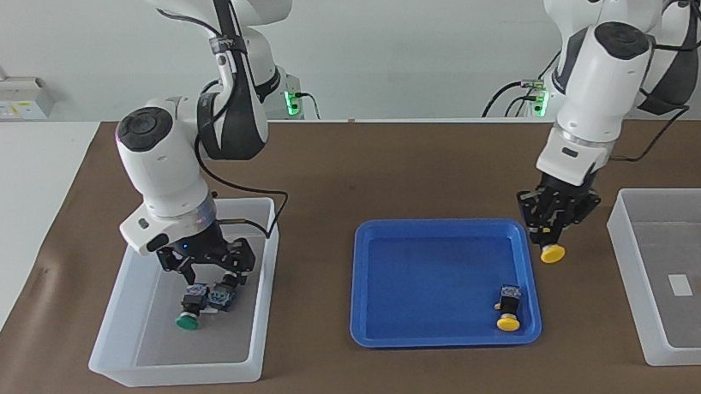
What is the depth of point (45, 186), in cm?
110.5
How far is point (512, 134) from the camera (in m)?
1.232
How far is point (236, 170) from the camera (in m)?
1.143
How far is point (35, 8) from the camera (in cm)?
163.5
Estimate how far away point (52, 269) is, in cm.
98.5
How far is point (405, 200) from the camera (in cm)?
110.7
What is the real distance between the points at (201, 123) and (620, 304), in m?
0.771
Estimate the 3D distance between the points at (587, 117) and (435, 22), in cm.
121.6
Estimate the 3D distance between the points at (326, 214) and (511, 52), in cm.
109.9
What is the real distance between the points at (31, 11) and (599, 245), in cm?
183.5
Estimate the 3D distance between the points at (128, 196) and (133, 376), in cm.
41.4
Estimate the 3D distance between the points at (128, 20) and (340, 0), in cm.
68.8
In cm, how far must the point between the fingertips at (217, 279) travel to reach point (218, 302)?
4.5
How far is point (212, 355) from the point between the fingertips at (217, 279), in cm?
12.9
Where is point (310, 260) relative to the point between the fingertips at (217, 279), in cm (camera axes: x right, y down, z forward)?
14.4, -2.6, 9.3
